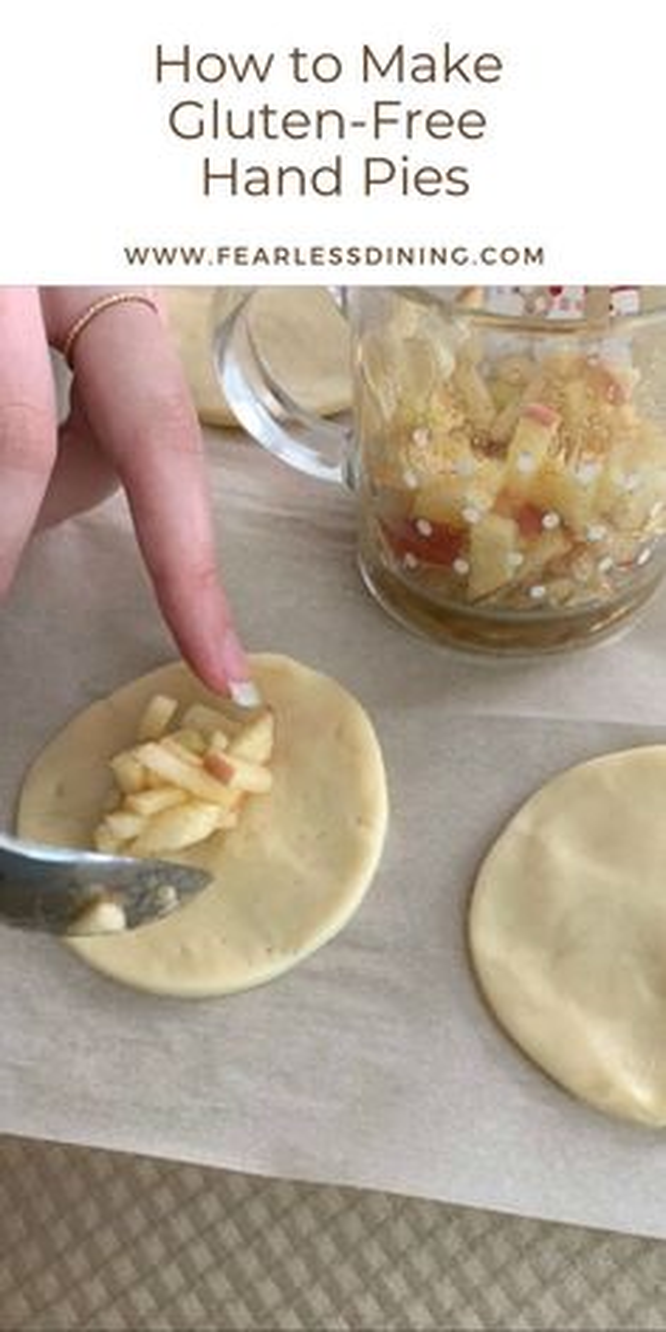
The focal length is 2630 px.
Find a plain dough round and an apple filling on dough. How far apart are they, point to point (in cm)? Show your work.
Plain dough round: at (263, 853), depth ≈ 72.7 cm
Apple filling on dough: at (184, 777), depth ≈ 72.4 cm
Difference in the image plane ≈ 3.0 cm
Depth difference = 72.7 − 72.4 = 0.3 cm
Straight-line distance = √(difference in the image plane² + depth difference²) = √(3.0² + 0.3²) = 3.0 cm
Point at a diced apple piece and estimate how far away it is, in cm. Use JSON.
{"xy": [184, 774], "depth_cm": 72.4}
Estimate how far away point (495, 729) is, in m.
0.752
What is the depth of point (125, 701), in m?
0.760
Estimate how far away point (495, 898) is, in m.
0.719
